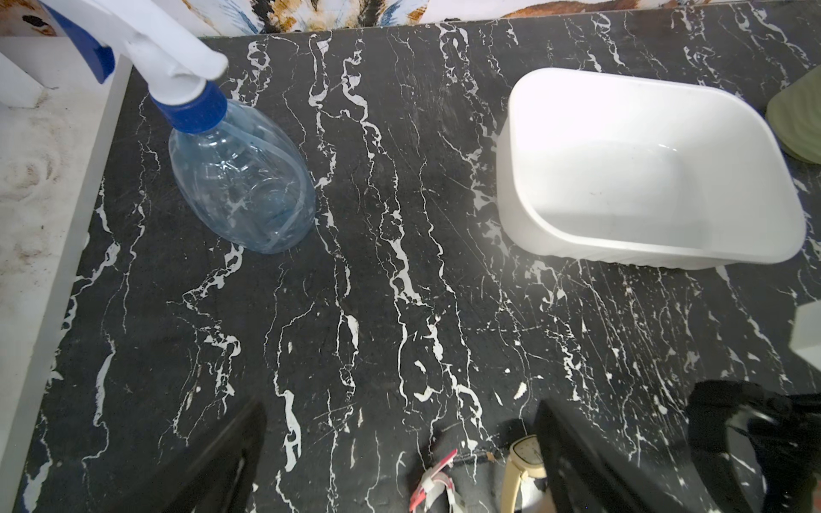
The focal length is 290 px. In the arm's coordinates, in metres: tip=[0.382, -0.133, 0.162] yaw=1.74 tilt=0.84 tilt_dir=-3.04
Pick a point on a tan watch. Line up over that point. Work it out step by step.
Tan watch: at (526, 464)
Going straight down, the gripper lands at: (390, 385)
Gap right in the image ≈ 0.095 m
Gap up in the image ≈ -0.047 m
Image right, in the arm's axes = (cos(yaw), sin(yaw)) = (cos(1.74), sin(1.74)) = (-0.168, 0.986)
Image up, in the arm's axes = (-sin(yaw), cos(yaw)) = (-0.986, -0.168)
Move = gap right × image right + gap up × image up = 0.095 × (-0.168, 0.986) + (-0.047) × (-0.986, -0.168) = (0.030, 0.102) m
Goal = tip + move = (0.382, -0.133) + (0.030, 0.102) = (0.412, -0.031) m
Length of the move = √(0.030² + 0.102²) = 0.106 m
Lined up already (within 0.02 m)? 0.106 ≥ 0.02, so no
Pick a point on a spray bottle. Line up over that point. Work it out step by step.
Spray bottle: at (240, 172)
Going straight down, the gripper lands at: (390, 385)
Gap right in the image ≈ -0.094 m
Gap up in the image ≈ 0.119 m
Image right, in the arm's axes = (cos(yaw), sin(yaw)) = (cos(1.74), sin(1.74)) = (-0.168, 0.986)
Image up, in the arm's axes = (-sin(yaw), cos(yaw)) = (-0.986, -0.168)
Move = gap right × image right + gap up × image up = -0.094 × (-0.168, 0.986) + 0.119 × (-0.986, -0.168) = (-0.102, -0.113) m
Goal = tip + move = (0.382, -0.133) + (-0.102, -0.113) = (0.280, -0.246) m
Length of the move = √((-0.102)² + (-0.113)²) = 0.152 m
Lined up already (within 0.02 m)? 0.152 ≥ 0.02, so no
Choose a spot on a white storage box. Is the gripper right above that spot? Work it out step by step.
White storage box: at (642, 173)
Going straight down, the gripper lands at: (390, 385)
Gap right in the image ≈ 0.268 m
Gap up in the image ≈ 0.192 m
Image right, in the arm's axes = (cos(yaw), sin(yaw)) = (cos(1.74), sin(1.74)) = (-0.168, 0.986)
Image up, in the arm's axes = (-sin(yaw), cos(yaw)) = (-0.986, -0.168)
Move = gap right × image right + gap up × image up = 0.268 × (-0.168, 0.986) + 0.192 × (-0.986, -0.168) = (-0.234, 0.232) m
Goal = tip + move = (0.382, -0.133) + (-0.234, 0.232) = (0.148, 0.099) m
Length of the move = √((-0.234)² + 0.232²) = 0.330 m
Lined up (within 0.02 m)? 0.330 ≥ 0.02, so no
